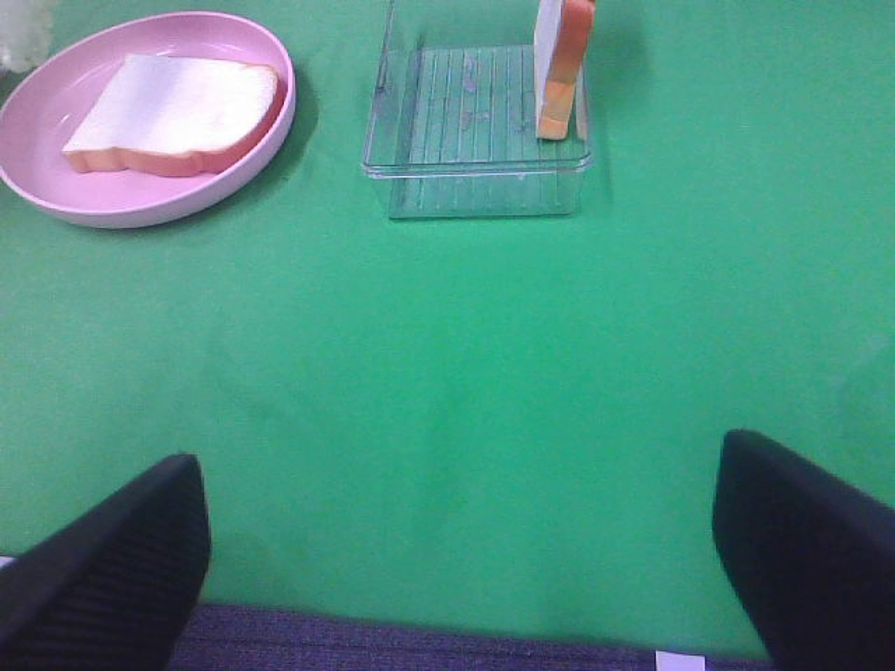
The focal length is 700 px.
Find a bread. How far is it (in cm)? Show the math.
Location: (172, 118)
Edge pixels: (89, 111), (273, 121)
Apparent span = √((273 - 89)² + (121 - 111)²) = 184 px
Actual span ≈ 12.4 cm
Distance from the camera = focal length · actual span / apparent span = 700 · 12.4 / 184 = 47.2 cm
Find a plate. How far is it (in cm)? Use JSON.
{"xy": [48, 105], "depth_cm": 51.0}
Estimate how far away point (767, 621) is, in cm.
10.5
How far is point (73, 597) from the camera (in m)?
0.08
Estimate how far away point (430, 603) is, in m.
0.30
